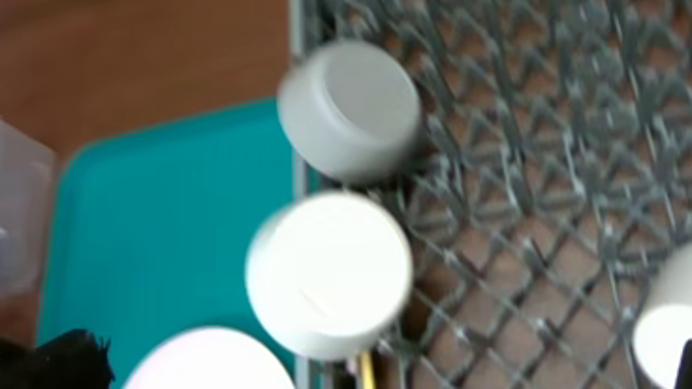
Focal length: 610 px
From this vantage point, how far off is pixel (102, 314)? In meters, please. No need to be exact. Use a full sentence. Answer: Pixel (102, 314) has a depth from the camera of 0.63 meters.
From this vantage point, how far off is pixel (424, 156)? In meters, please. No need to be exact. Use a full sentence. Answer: Pixel (424, 156) has a depth from the camera of 0.54 meters.
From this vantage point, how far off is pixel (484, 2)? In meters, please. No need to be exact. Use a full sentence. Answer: Pixel (484, 2) has a depth from the camera of 0.54 meters.
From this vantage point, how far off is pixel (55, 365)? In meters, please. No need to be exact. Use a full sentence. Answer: Pixel (55, 365) has a depth from the camera of 0.09 meters.
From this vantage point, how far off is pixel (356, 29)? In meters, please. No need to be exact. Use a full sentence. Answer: Pixel (356, 29) has a depth from the camera of 0.60 meters.
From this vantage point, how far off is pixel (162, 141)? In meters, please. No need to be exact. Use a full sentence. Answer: Pixel (162, 141) has a depth from the camera of 0.67 meters.
